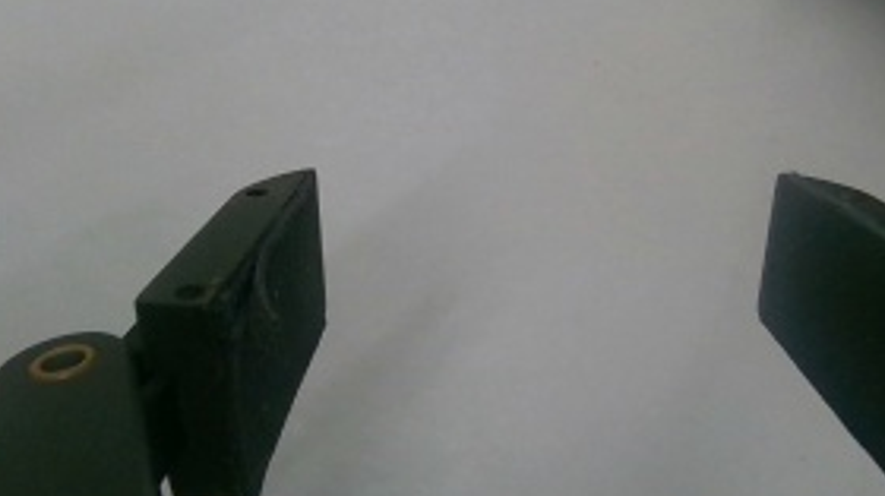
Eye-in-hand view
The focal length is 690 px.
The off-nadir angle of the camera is 30 degrees.
